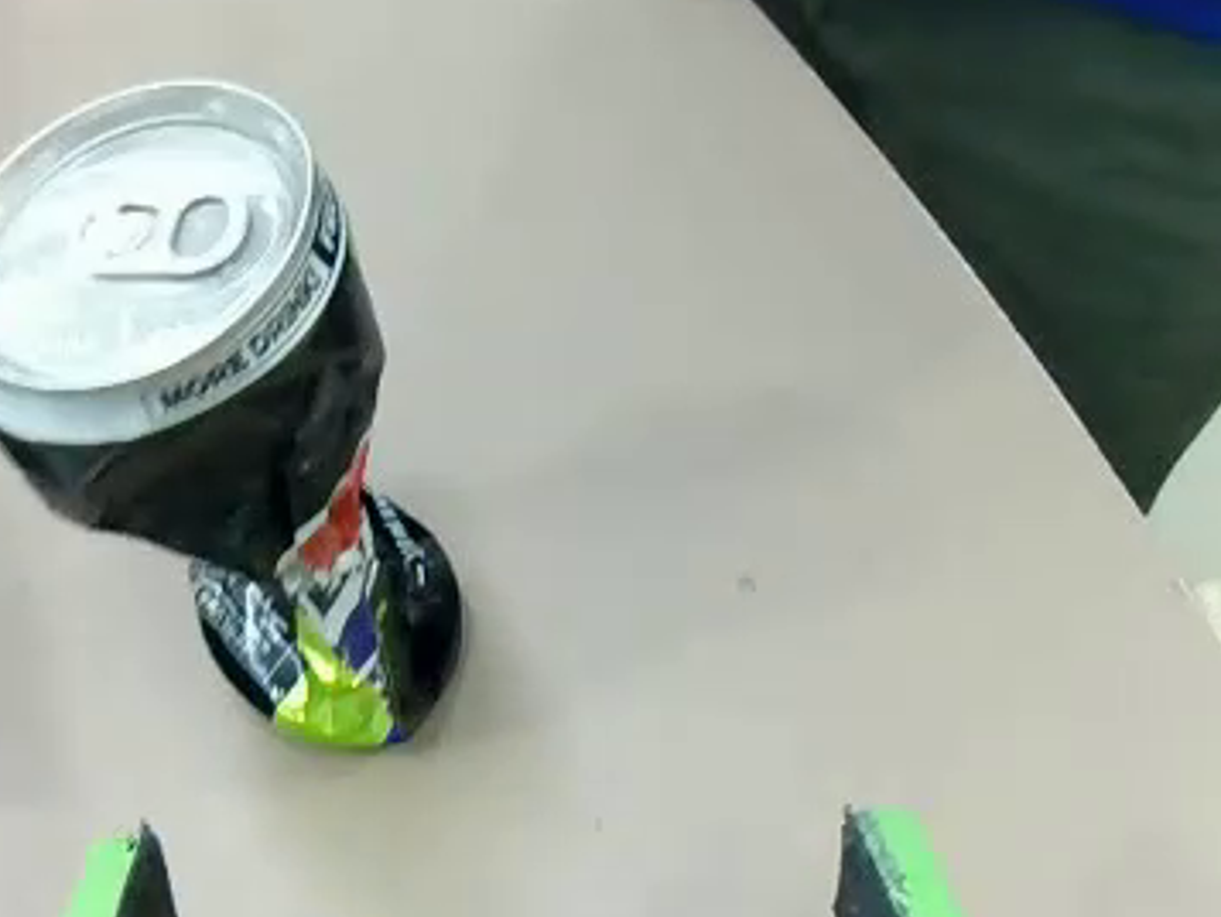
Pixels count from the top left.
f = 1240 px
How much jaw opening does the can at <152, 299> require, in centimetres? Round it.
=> Roughly 5 centimetres.
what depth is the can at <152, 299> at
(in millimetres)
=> Around 151 millimetres.
